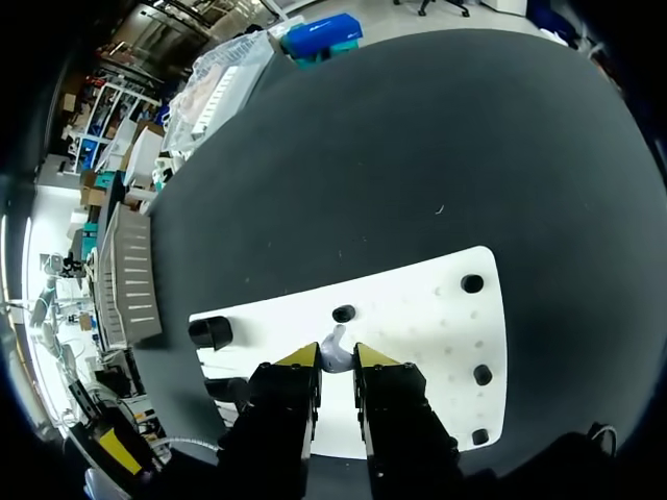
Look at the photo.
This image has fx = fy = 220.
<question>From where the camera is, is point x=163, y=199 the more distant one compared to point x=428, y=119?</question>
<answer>yes</answer>
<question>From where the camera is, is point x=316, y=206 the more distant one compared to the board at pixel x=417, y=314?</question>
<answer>yes</answer>
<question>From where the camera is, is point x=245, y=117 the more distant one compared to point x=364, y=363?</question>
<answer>yes</answer>
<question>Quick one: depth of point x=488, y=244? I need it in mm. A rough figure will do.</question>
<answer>116</answer>
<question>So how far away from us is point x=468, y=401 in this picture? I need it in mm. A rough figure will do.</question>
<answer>108</answer>
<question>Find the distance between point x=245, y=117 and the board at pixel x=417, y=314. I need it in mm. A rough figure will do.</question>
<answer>267</answer>
